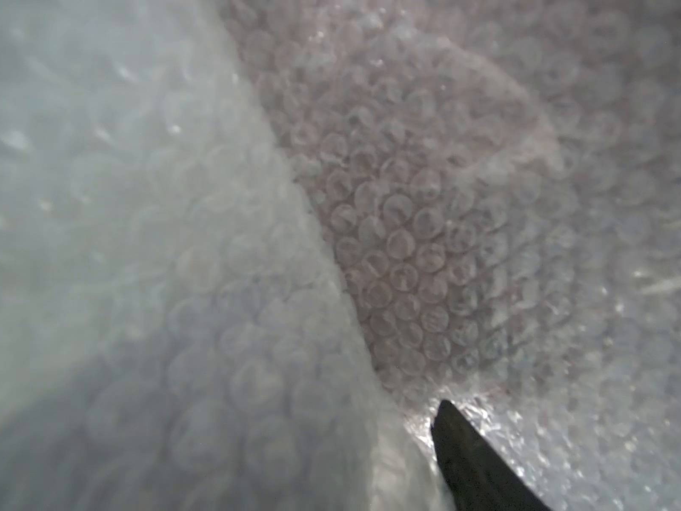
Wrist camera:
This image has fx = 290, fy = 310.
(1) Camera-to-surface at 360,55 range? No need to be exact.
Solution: 3 inches
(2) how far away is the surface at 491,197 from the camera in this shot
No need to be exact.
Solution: 3 inches
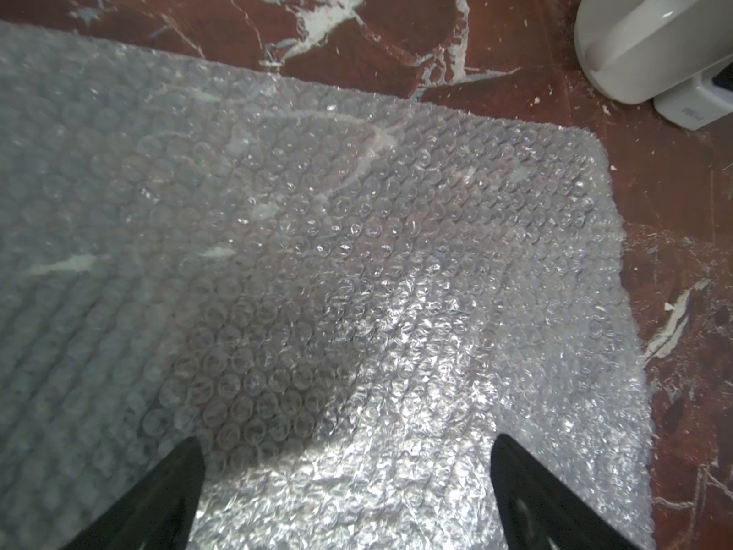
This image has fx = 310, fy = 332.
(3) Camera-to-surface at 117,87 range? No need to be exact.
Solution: 5 inches
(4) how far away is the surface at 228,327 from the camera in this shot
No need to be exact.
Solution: 5 inches
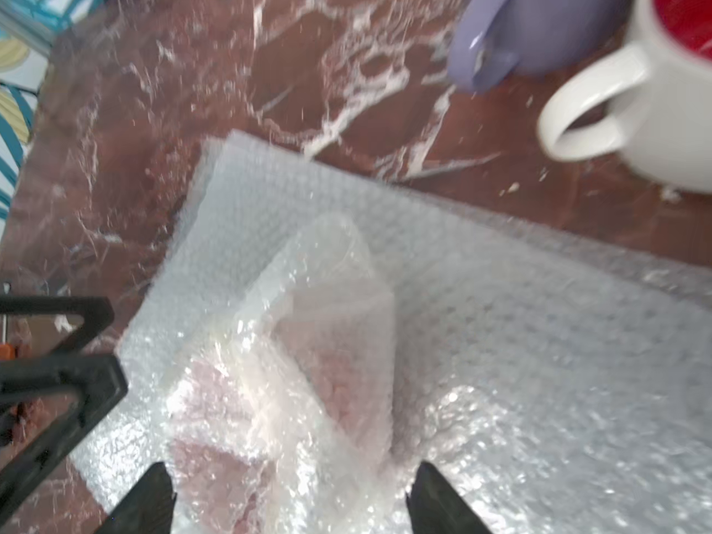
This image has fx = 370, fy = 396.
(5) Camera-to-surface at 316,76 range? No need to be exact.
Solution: 12 inches
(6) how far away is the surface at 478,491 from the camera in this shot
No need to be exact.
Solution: 8 inches
